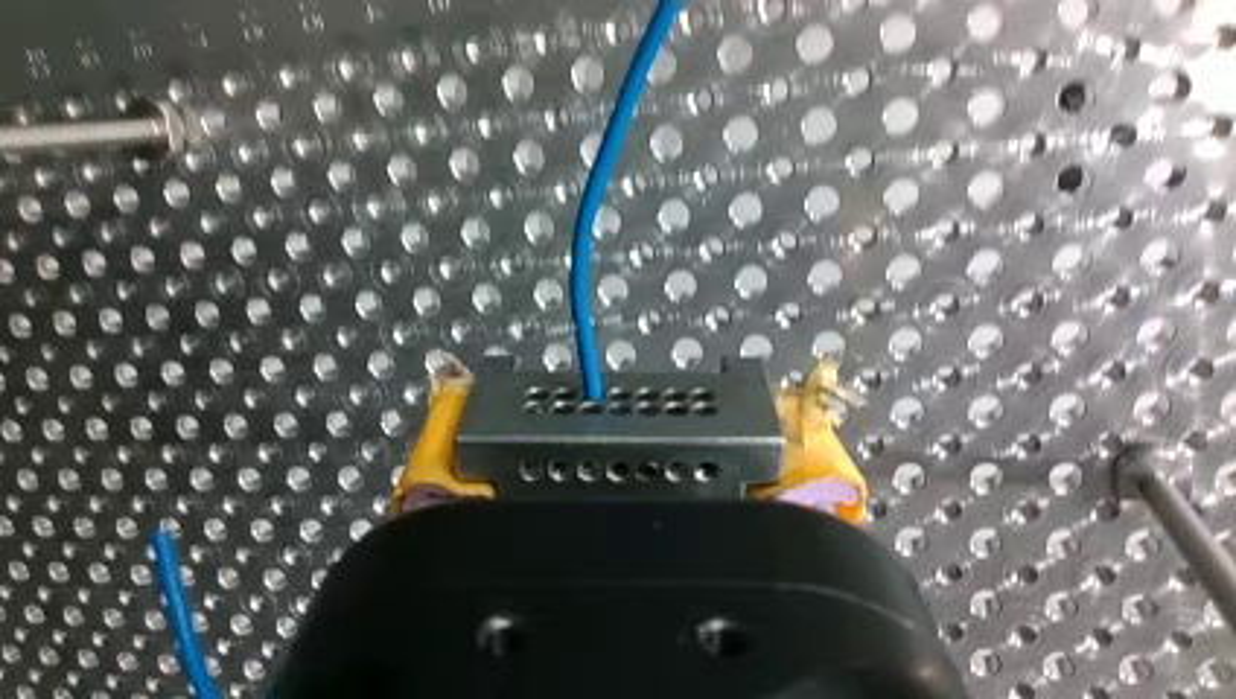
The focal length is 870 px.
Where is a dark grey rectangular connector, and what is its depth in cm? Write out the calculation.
Location: (680, 435)
Opposite edges: (462, 428), (779, 428)
Size in pixels = 779 - 462 = 317 px
Physical size ≈ 4.3 cm
Depth = focal length * physical size / size in pixels = 870 * 4.3 / 317 = 11.8 cm
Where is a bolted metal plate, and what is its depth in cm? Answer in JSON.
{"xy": [919, 196], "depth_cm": 22.6}
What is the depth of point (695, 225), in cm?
24.2
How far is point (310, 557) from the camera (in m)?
0.313
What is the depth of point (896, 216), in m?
0.229
